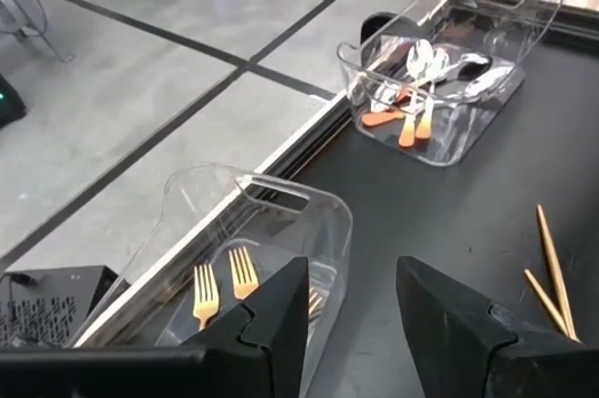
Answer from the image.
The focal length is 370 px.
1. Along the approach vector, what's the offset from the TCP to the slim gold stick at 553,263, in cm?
20.7cm.
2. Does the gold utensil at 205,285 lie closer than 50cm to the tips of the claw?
Yes.
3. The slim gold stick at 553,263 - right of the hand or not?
Yes.
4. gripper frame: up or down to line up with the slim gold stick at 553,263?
Down.
